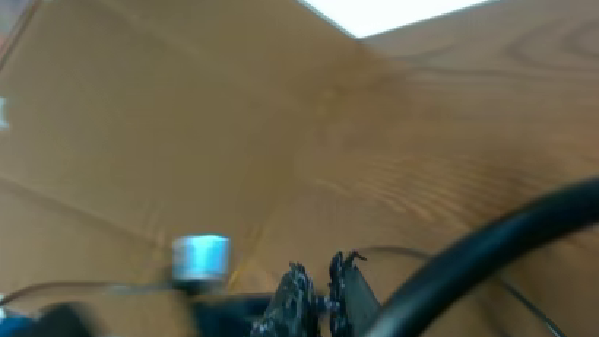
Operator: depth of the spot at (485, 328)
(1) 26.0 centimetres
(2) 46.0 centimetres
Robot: 2
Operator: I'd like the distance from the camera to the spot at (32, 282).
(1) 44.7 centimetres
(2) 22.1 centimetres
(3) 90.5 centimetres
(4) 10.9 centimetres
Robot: 3
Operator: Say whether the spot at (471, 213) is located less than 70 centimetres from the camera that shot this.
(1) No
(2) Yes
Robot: 2
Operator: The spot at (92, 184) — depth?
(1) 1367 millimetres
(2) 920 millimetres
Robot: 2
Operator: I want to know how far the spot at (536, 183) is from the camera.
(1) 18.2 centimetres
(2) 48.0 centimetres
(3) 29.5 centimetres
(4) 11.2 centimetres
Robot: 2
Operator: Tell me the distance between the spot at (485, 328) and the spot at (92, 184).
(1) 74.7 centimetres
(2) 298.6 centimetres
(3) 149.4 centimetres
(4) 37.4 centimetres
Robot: 1
